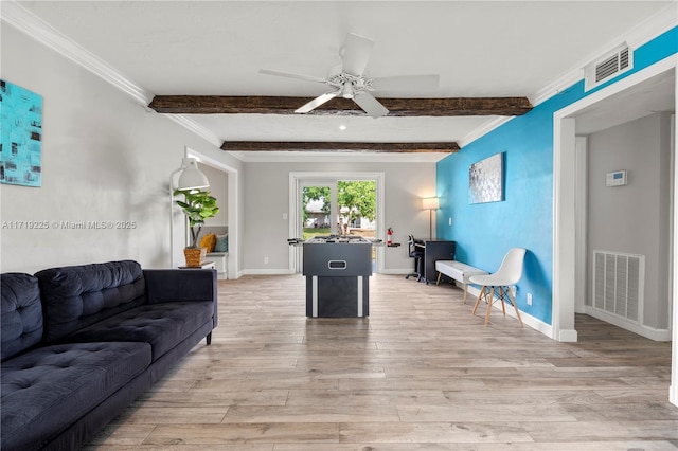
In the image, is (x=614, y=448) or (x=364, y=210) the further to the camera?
(x=364, y=210)

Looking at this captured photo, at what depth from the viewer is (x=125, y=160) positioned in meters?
3.16

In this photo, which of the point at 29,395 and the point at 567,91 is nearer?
the point at 29,395

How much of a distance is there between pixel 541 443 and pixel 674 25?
2602mm

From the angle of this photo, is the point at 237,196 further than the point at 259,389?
Yes

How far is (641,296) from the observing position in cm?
330

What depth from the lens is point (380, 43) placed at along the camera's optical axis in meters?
2.46

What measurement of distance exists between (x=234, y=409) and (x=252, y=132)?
4030 millimetres

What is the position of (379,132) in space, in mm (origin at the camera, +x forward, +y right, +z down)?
(5074, 623, -1415)

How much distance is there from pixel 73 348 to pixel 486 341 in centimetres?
317

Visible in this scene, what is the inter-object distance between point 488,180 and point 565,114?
1.52 metres

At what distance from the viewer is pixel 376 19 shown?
2172 mm

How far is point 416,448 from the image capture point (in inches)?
66.0

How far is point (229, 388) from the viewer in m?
2.28

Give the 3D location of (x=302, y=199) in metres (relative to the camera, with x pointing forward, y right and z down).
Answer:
(7.05, -0.77, -0.55)

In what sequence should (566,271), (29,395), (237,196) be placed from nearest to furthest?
(29,395) < (566,271) < (237,196)

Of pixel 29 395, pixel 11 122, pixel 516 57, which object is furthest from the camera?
pixel 516 57

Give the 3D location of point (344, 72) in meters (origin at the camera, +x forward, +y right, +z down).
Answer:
(2.37, 0.04, -1.09)

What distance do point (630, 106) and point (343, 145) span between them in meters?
3.72

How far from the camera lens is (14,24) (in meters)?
2.05

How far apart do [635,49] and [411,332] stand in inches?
113

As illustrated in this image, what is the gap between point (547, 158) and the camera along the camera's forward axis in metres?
3.31

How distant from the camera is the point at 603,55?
2.55 m
